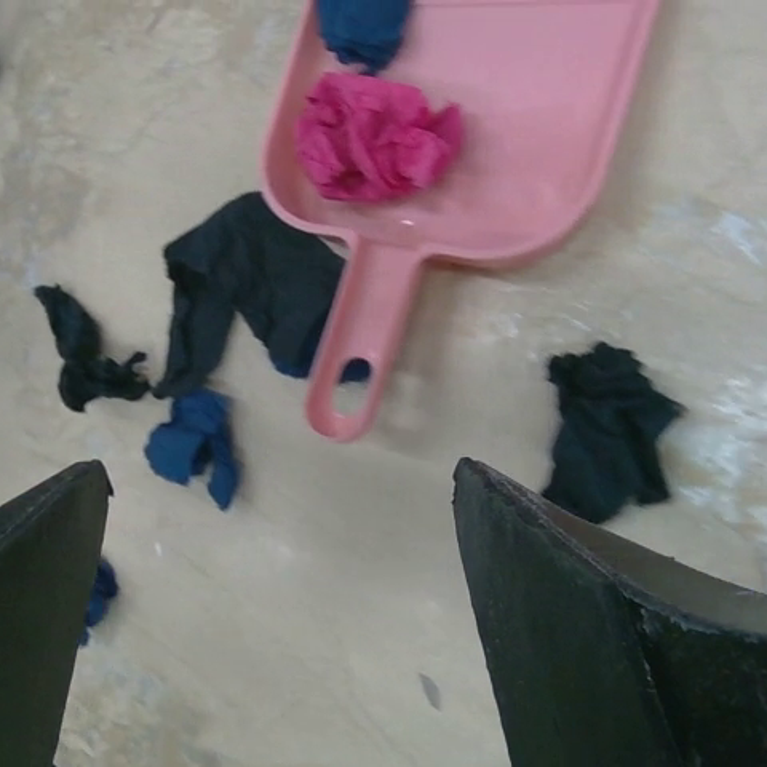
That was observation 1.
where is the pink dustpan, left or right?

Right.

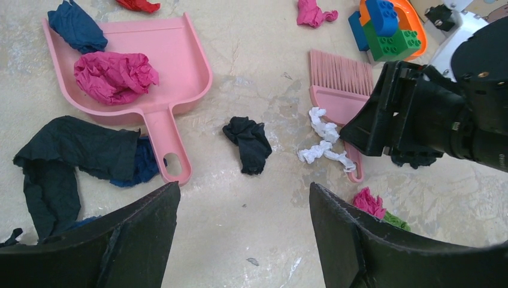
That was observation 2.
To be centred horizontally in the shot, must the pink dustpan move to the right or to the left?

Right.

